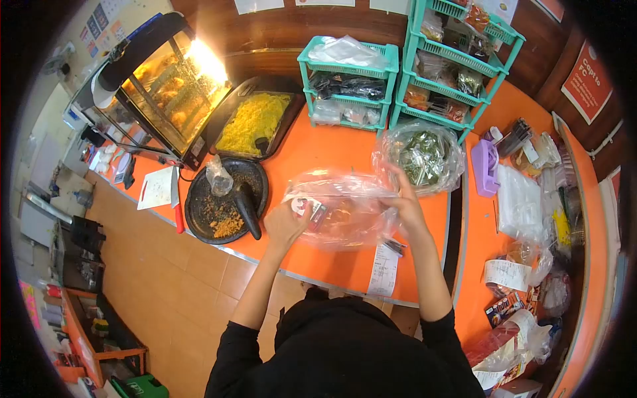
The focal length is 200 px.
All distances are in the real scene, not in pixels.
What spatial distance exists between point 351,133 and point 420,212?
0.545 metres

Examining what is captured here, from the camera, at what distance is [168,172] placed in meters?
0.791

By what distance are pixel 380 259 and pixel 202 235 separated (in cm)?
60.2

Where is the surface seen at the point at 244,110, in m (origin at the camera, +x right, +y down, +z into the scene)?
(-0.348, -0.429, 0.796)

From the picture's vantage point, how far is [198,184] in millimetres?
687

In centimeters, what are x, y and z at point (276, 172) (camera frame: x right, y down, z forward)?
(-17.2, -12.8, 75.4)

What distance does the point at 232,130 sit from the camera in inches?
30.04

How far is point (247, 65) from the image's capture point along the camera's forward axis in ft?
2.461

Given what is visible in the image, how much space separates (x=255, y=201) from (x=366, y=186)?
1.332ft

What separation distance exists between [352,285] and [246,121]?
2.456 ft

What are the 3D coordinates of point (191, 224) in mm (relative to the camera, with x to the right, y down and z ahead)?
(-470, 65, 622)

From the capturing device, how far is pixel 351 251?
62.6cm

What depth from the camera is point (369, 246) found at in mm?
624

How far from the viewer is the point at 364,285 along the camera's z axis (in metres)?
0.591

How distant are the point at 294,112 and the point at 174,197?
2.175ft

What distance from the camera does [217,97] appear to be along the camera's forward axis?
0.776 m

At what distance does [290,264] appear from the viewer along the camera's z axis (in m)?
0.620
